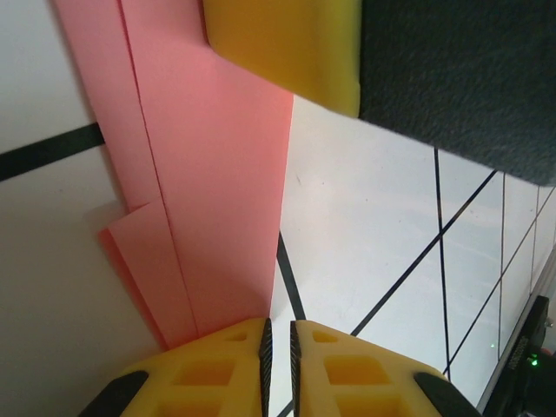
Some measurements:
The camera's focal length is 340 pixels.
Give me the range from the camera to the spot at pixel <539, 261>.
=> 37.3 cm
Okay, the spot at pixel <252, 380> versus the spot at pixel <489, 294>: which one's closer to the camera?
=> the spot at pixel <252, 380>
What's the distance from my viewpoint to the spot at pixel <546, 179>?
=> 4.9 cm
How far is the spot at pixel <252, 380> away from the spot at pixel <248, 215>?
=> 4.0 cm
